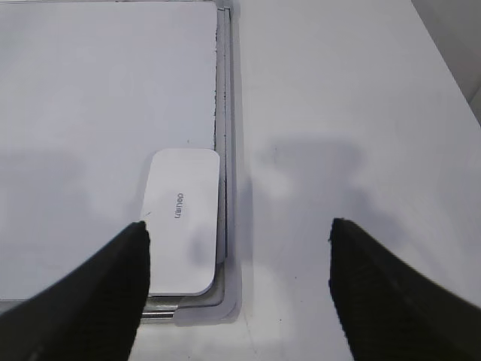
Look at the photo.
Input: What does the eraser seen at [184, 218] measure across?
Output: 2.2 inches
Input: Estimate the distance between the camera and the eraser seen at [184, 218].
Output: 11.3 inches
